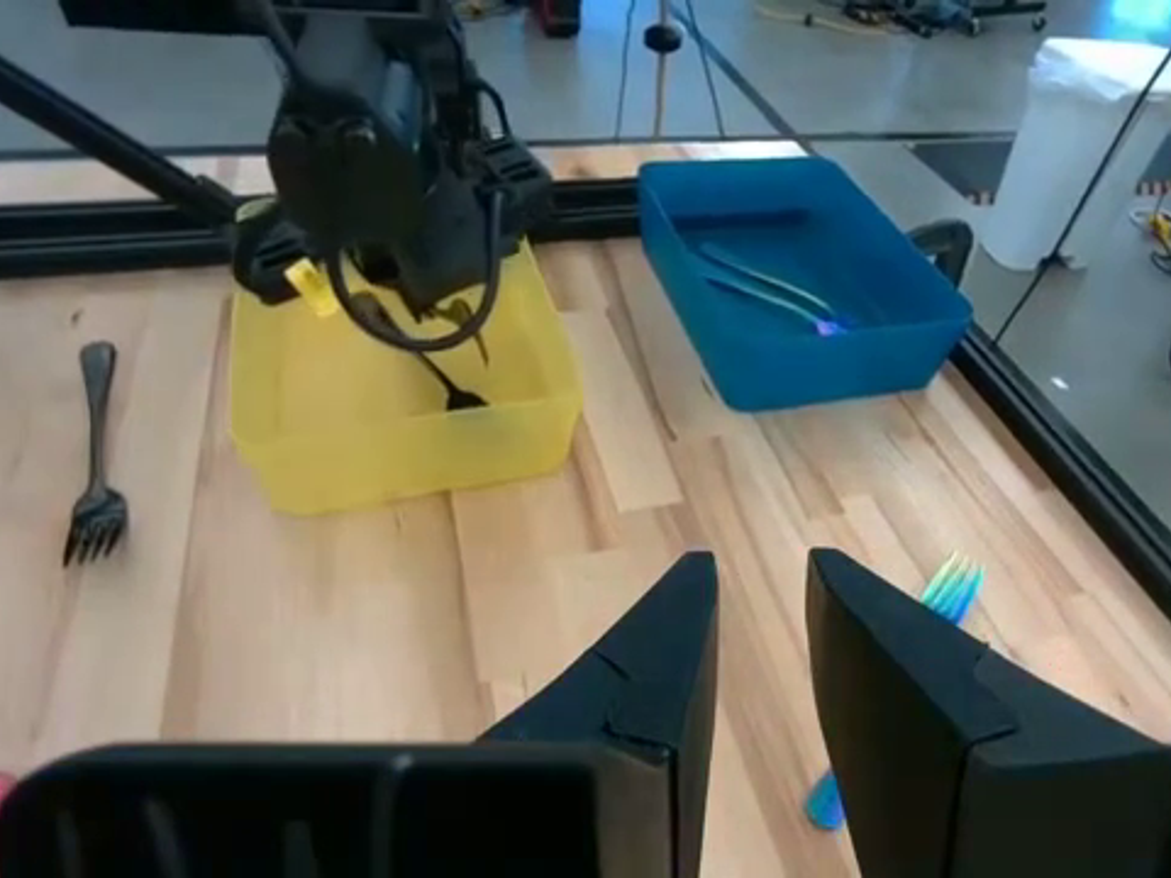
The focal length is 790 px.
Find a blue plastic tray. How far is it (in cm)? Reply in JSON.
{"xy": [784, 210], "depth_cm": 73.2}
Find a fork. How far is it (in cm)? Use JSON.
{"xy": [101, 513], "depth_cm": 42.2}
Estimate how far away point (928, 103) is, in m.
3.41
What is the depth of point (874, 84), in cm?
351.2
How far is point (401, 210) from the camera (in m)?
0.34
